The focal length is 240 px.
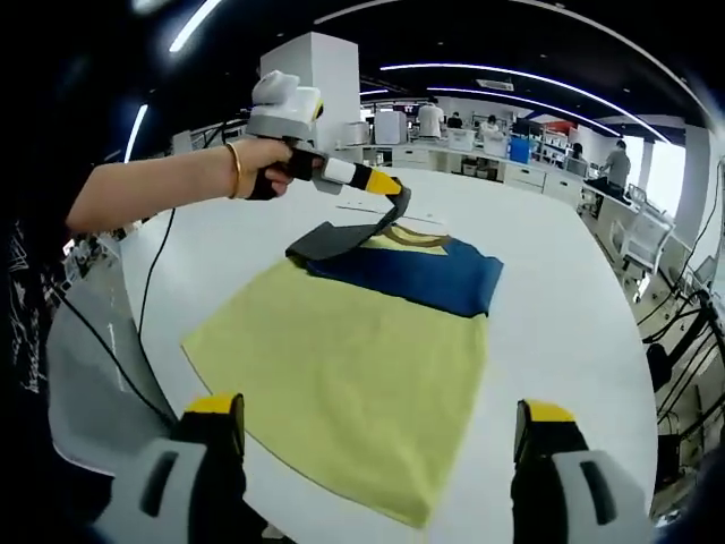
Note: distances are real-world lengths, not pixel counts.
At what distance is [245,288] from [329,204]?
39.6 cm

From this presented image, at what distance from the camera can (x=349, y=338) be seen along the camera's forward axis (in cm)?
26.7

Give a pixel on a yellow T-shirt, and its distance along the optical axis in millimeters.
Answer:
[340,391], 214 millimeters

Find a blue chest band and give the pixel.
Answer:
[410, 275]

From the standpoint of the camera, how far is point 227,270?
407 mm

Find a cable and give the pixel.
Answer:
[113,351]

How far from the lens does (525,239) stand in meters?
0.449

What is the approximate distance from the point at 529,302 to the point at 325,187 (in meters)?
0.314

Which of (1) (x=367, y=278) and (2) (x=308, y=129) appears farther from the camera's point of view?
(1) (x=367, y=278)

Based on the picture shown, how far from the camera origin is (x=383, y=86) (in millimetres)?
4626

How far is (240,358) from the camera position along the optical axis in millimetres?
245

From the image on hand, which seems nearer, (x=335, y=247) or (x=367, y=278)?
(x=367, y=278)

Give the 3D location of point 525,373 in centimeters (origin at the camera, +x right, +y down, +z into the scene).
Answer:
(16.4, 9.2, 21.1)

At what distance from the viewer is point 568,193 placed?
153.7cm

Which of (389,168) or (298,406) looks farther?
(389,168)

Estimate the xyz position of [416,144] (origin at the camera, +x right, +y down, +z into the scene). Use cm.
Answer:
(45.8, -160.3, 226.6)

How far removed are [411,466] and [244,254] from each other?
1.582 ft

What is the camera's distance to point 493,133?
1.731 metres

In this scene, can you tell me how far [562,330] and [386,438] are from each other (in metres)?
0.266

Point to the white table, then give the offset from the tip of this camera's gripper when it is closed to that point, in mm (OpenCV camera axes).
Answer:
(544, 328), offset (213, -4, 129)

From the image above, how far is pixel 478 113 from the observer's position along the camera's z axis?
470.9 cm
